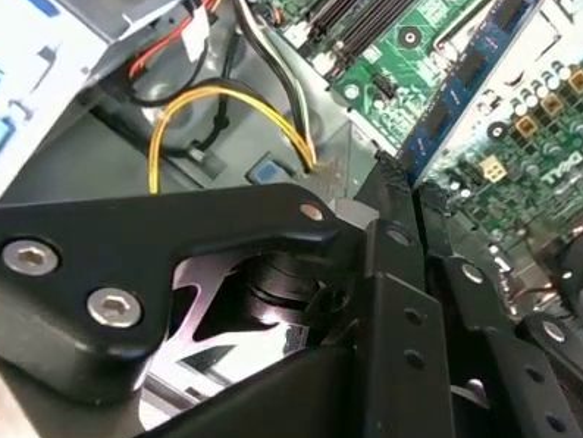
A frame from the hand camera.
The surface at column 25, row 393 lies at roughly 2.9 in from the camera.
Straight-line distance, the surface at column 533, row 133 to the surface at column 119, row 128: 9.6 in.
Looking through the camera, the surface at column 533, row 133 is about 12.9 in away.
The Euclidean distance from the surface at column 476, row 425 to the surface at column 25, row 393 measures 2.4 in.
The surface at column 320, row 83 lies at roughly 13.3 in from the camera.
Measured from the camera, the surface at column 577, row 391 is 3.9 in away.
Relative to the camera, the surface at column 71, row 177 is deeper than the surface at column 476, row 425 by 11.0 in.
